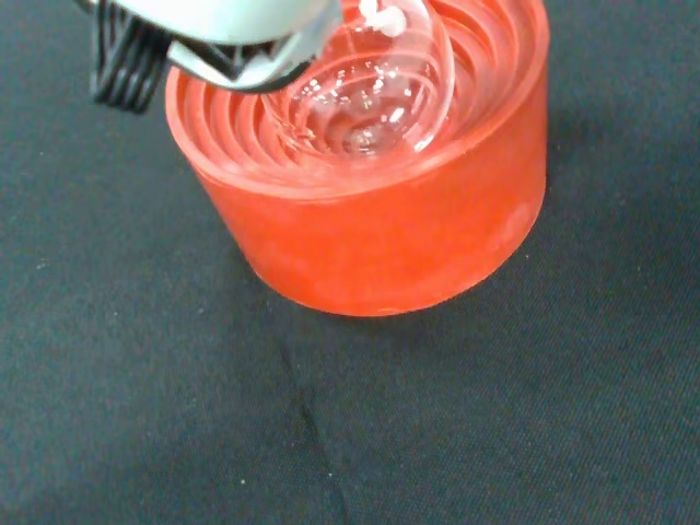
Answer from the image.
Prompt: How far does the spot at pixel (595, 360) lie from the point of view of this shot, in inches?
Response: Its depth is about 6in.

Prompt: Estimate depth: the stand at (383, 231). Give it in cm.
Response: The depth is 15cm.

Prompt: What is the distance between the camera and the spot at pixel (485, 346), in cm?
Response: Its depth is about 17cm.

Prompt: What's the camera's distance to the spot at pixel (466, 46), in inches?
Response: It's 7in away.

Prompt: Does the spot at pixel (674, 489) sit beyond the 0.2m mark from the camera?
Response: no

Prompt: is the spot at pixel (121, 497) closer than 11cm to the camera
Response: no

